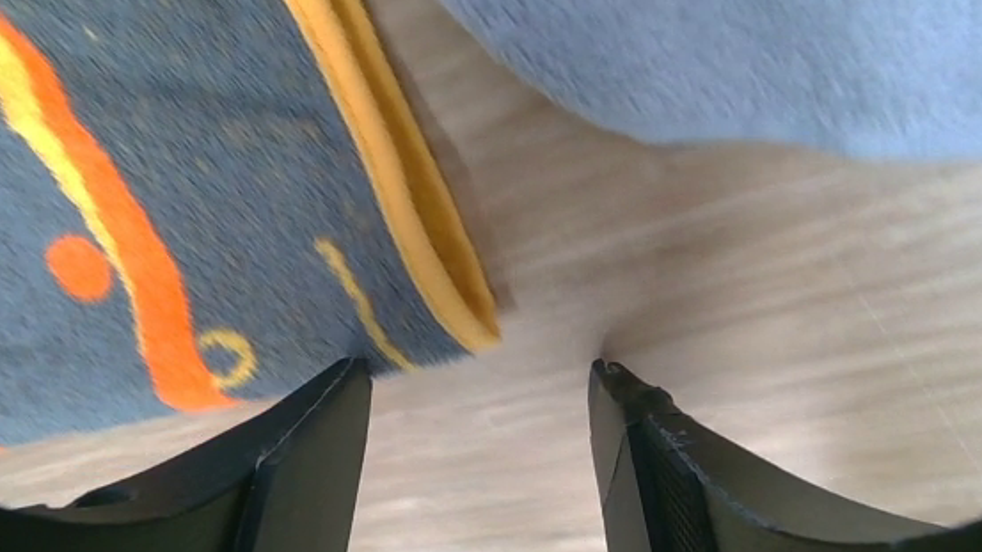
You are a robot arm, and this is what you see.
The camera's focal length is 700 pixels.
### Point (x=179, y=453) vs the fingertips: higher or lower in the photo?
lower

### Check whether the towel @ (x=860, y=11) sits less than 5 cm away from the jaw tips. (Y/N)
N

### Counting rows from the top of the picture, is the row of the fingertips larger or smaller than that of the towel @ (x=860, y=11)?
larger

